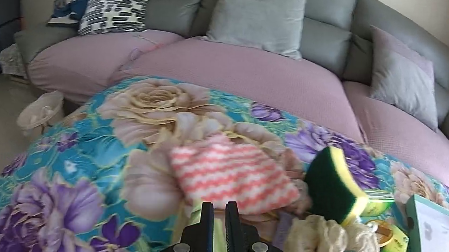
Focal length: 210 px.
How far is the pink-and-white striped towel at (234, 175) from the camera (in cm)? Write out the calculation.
Actual size ≈ 16.7 cm
Opposite edges: (170, 158), (298, 192)
Size in pixels = √((298 - 170)² + (192 - 158)²) = 132 px
Depth = focal length × actual size / size in pixels = 210 × 16.7 / 132 = 26.6 cm
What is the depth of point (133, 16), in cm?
86.1
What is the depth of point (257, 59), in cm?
63.3
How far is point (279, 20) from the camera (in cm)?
69.4
